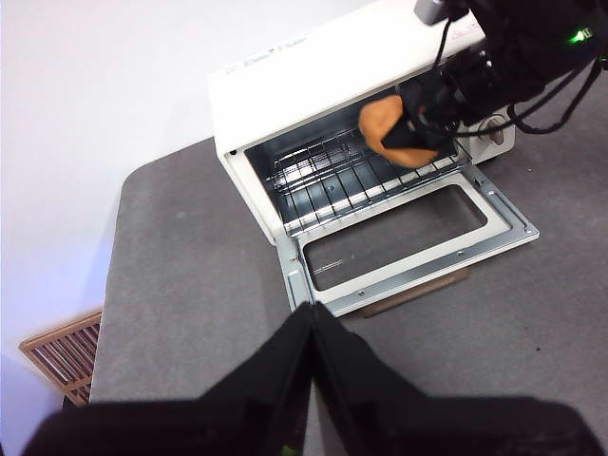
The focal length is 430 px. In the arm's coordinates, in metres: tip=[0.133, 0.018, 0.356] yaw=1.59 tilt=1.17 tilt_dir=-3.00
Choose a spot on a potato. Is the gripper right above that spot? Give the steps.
Potato: pixel (385, 123)
Where the gripper would land: below the image
Offset right in the image: about 0.036 m
Offset up in the image: about 0.363 m
Image right, in the arm's axes = (cos(yaw), sin(yaw)) = (cos(1.59), sin(1.59)) = (-0.019, 1.000)
Image up, in the arm's axes = (-sin(yaw), cos(yaw)) = (-1.000, -0.019)
Move = offset right * image right + offset up * image up = 0.036 * (-0.019, 1.000) + 0.363 * (-1.000, -0.019) = (-0.364, 0.029) m
Target = tip + move = (0.133, 0.018) + (-0.364, 0.029) = (-0.231, 0.047) m
Distance to move = sqrt((-0.364)^2 + 0.029^2) = 0.365 m
Lined up (within 0.02 m)? 0.365 >= 0.02, so no
